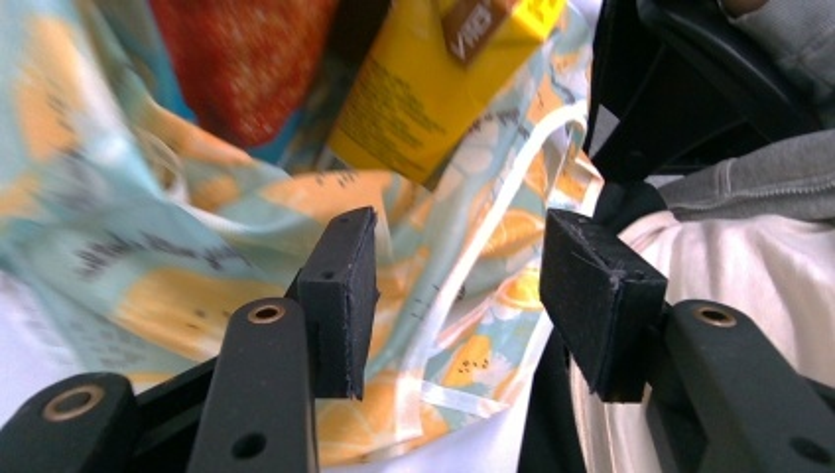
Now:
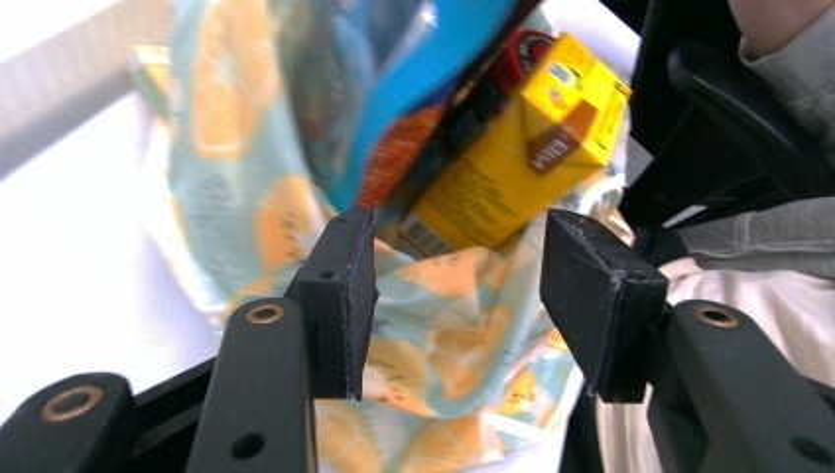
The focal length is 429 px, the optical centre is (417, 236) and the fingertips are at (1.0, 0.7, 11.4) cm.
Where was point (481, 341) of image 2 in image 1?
[402, 295]
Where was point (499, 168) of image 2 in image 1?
[412, 65]
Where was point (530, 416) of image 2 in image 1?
[483, 387]
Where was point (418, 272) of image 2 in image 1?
[291, 192]
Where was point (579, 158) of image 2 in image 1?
[510, 32]
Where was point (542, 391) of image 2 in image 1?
[498, 356]
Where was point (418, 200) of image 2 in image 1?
[332, 130]
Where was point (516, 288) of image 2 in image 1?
[438, 222]
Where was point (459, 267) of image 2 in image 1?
[354, 190]
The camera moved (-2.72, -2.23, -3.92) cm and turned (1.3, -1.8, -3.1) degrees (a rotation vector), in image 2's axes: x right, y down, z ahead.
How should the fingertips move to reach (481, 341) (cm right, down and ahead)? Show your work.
Match in image 1: (402, 295)
Lens distortion: small
With the camera's turn undone = (402, 295) rotated by (-1.3, 1.8, 3.1) degrees = (412, 304)
Shift in x = 412 - 481 = -69 px
Pixels from centre = 412 - 417 = -5 px
Depth = (focal length * move right - pixels from centre * move ahead) / shift = (429 * (-2.72) - (-5) * (-3.92)) / (-69) = (-1166.88 - 19.6) / (-69) = -1186.48 / (-69) = 17.2 cm
Right of the camera = (x - centre x) * depth / focal length = (481 - 417) * 17.2 / 429 = 2.6 cm
Down from the camera = (y - centre y) * depth / focal length = (341 - 236) * 17.2 / 429 = 4.2 cm
Offset = (right, down, depth) - fingertips = (2.6, 4.2, 17.2) - (1.0, 0.7, 11.4) = (1.6, 3.5, 5.8) cm
Between the fingers? no
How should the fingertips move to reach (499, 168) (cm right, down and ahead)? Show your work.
Match in image 1: (412, 65)
Lens distortion: small
With the camera's turn undone = (412, 65) rotated by (-1.3, 1.8, 3.1) degrees = (434, 76)
Shift in y = 76 - 168 = -92 px
Pixels from centre = 76 - 236 = -160 px
Depth = (focal length * move down - pixels from centre * move ahead) / shift = (429 * (-2.23) - (-160) * (-3.92)) / (-92) = (-956.67 - 627.2) / (-92) = -1583.87 / (-92) = 17.2 cm
Right of the camera = (x - centre x) * depth / focal length = (499 - 417) * 17.2 / 429 = 3.3 cm
Down from the camera = (y - centre y) * depth / focal length = (168 - 236) * 17.2 / 429 = -2.7 cm
Offset = (right, down, depth) - fingertips = (3.3, -2.7, 17.2) - (1.0, 0.7, 11.4) = (2.3, -3.4, 5.8) cm
Between the fingers? no
